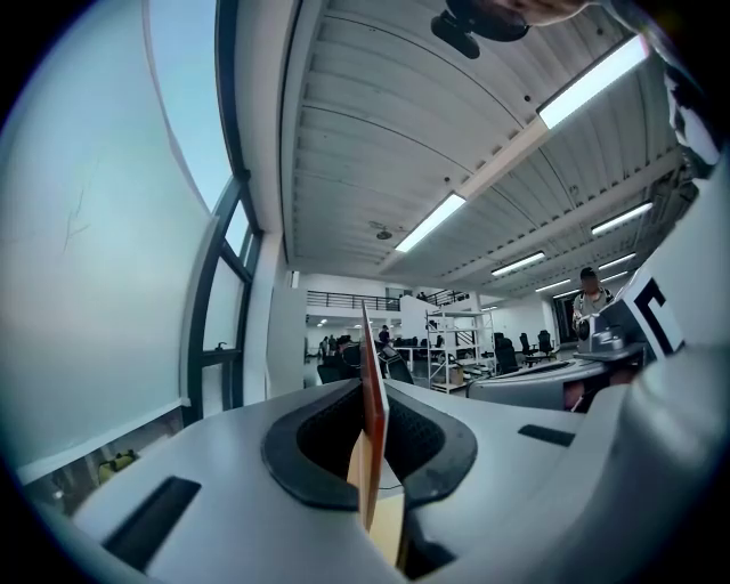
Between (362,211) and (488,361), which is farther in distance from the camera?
(488,361)

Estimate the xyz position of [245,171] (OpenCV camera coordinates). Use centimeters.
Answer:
(-100.9, -107.5, 112.0)

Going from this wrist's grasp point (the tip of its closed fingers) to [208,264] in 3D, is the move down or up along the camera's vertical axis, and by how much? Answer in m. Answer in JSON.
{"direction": "up", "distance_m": 0.265}

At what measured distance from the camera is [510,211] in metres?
1.862

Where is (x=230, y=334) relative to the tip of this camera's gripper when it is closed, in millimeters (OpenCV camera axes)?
(-1292, 319, 1309)

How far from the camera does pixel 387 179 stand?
162.8 cm

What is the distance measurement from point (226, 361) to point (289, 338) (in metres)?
0.689

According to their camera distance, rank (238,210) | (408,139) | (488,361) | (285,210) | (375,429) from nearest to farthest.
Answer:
(375,429) → (408,139) → (238,210) → (285,210) → (488,361)

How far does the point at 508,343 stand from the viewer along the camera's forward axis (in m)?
2.363

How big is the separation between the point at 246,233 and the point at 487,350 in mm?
5805

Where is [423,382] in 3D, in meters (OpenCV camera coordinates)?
(1.438, 2.058, 3.746)

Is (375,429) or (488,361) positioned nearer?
(375,429)

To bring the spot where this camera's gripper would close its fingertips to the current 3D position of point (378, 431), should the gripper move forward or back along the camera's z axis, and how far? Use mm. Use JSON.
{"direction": "back", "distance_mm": 41}

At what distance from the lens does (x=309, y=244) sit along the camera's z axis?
285.7 centimetres

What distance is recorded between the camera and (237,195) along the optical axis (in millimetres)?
1071

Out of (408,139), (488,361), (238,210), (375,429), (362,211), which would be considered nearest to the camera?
(375,429)

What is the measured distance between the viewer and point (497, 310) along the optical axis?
15.420ft

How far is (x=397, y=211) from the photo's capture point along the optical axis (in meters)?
2.109

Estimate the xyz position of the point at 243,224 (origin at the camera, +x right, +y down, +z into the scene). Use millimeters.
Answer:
(-1347, -816, 1634)

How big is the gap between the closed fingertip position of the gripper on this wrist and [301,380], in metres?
1.943

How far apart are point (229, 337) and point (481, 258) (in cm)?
440.6

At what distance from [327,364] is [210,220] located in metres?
2.171

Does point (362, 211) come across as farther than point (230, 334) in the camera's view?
Yes

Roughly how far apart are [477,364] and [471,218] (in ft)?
12.092

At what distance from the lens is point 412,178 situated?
1.594 m

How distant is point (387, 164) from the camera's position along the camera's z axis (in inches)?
57.14

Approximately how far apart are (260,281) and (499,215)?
330.3 cm
